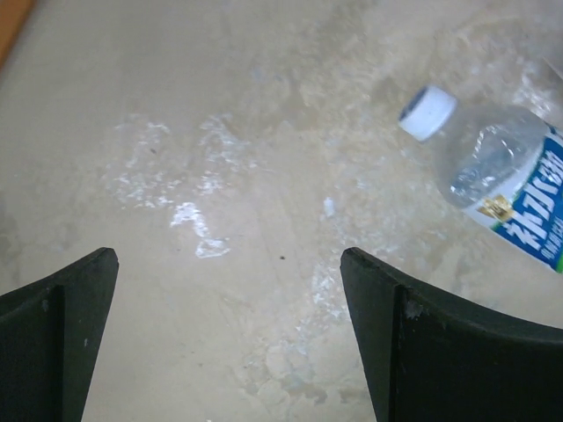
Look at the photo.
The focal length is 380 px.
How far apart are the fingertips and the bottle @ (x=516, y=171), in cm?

17.0 cm

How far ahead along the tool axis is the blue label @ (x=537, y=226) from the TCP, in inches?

1.8 in

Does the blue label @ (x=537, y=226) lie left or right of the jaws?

right

